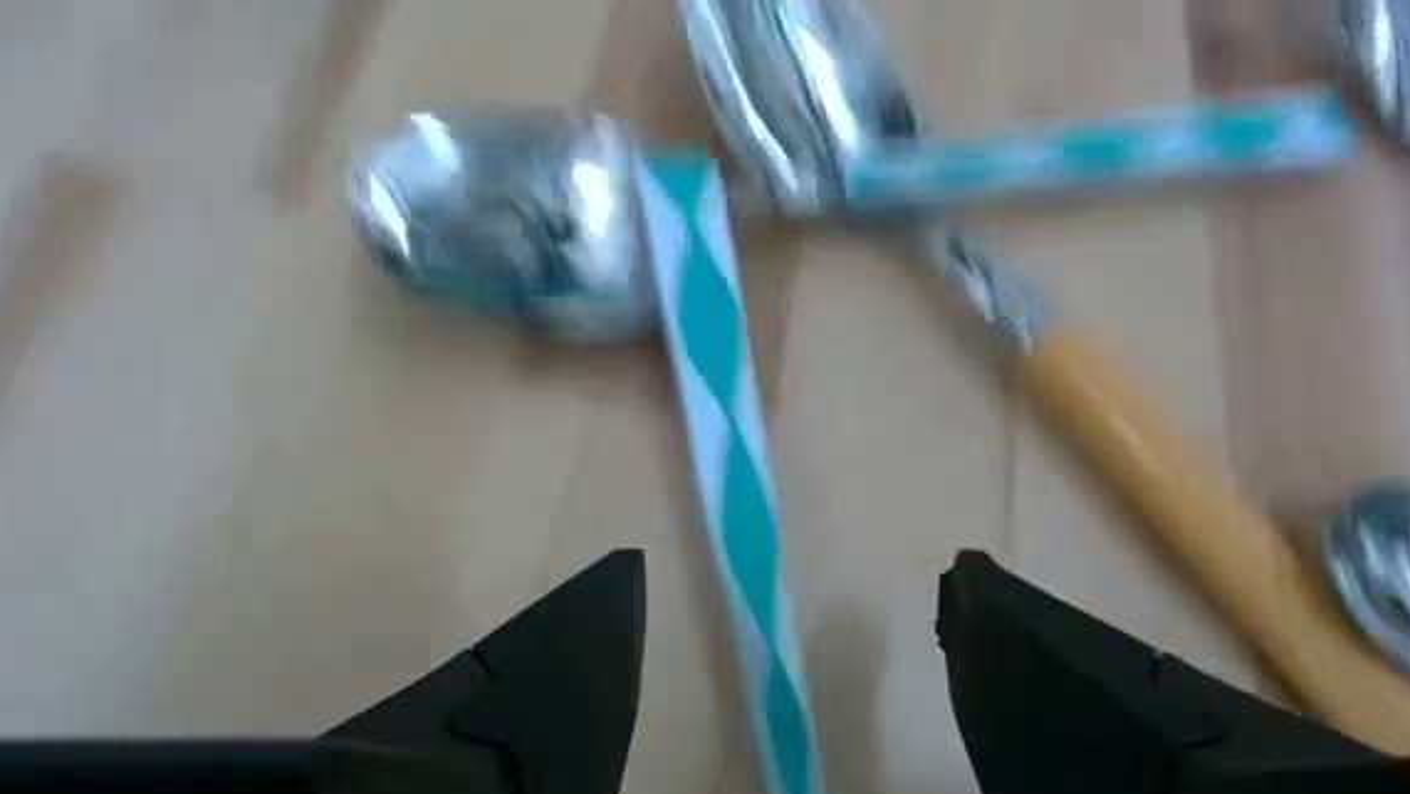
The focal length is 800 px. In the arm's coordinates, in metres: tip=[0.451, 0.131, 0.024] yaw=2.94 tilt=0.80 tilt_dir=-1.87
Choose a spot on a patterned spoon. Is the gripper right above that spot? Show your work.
Patterned spoon: pixel (721, 446)
Where the gripper would land: (777, 602)
Gap right in the picture ≈ -0.009 m
Gap up in the picture ≈ 0.023 m
Picture right, in the arm's axes = (cos(yaw), sin(yaw)) = (cos(2.94), sin(2.94)) = (-0.980, 0.200)
Picture up, in the arm's axes = (-sin(yaw), cos(yaw)) = (-0.200, -0.980)
Move = gap right × picture right + gap up × picture up = -0.009 × (-0.980, 0.200) + 0.023 × (-0.200, -0.980) = (0.004, -0.024) m
Goal = tip + move = (0.451, 0.131) + (0.004, -0.024) = (0.455, 0.107) m
Length of the move = √(0.004² + (-0.024)²) = 0.024 m
Lined up (within 0.02 m)? 0.024 ≥ 0.02, so no
